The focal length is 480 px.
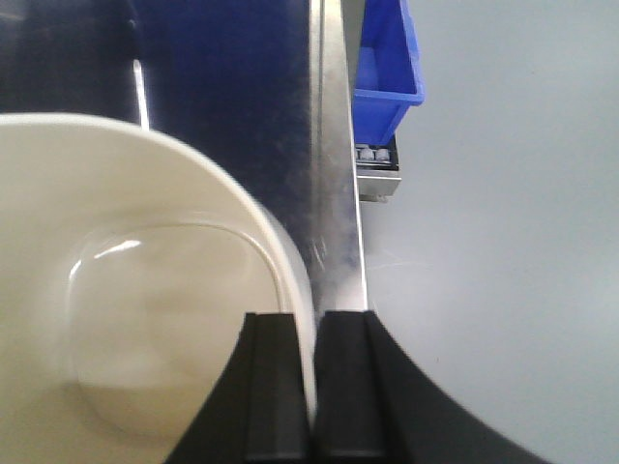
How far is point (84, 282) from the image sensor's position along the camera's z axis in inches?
7.38

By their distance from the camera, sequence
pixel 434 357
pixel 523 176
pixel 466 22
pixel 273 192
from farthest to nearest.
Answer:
pixel 466 22, pixel 523 176, pixel 434 357, pixel 273 192

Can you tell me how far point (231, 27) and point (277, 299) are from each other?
30.6cm

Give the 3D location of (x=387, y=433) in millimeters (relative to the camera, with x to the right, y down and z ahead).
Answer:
(13, 35, 77)

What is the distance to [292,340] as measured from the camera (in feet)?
0.330

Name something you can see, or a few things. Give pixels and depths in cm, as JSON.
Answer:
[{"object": "white bin", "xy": [145, 290], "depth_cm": 19.4}]

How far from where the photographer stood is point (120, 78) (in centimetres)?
38.9

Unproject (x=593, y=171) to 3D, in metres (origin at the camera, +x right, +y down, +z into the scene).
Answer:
(0.750, -0.118, 1.272)

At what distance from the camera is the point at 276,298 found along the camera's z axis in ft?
0.619

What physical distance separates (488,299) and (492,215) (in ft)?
0.712

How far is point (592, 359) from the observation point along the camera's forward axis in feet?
3.478

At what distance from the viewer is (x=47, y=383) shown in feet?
0.578

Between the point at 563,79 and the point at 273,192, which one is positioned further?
the point at 563,79

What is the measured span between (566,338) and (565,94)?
713 mm

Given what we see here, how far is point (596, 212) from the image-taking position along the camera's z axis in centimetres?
121.9

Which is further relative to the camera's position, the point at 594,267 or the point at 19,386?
the point at 594,267

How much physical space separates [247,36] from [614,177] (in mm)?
1151

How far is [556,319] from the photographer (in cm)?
110.6
